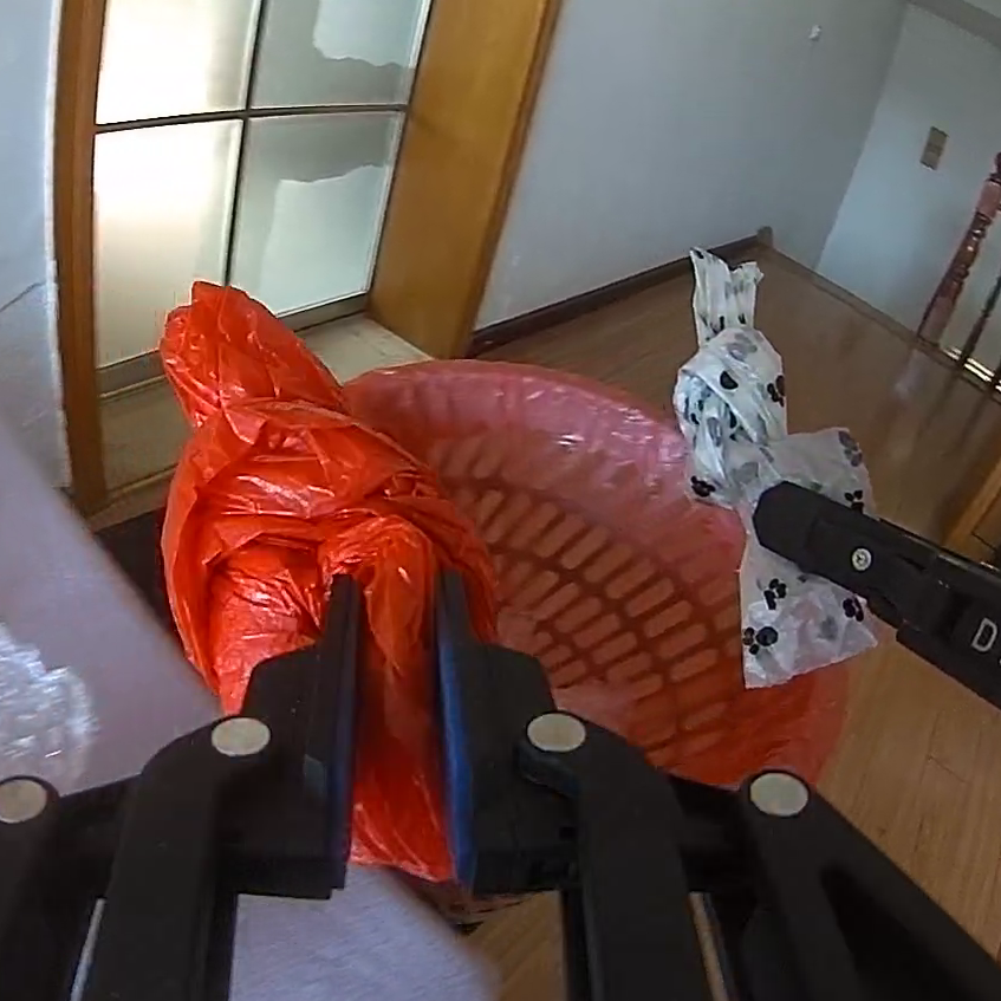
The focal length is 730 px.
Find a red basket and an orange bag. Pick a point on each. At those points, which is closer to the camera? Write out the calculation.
Red basket: pixel (613, 563), depth ~ 44.3 cm
Orange bag: pixel (285, 493), depth ~ 12.9 cm
Depths: 12.9 < 44.3
Closer to the camera: orange bag
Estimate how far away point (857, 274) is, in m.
4.16
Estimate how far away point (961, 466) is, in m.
2.11
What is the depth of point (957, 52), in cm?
325.2
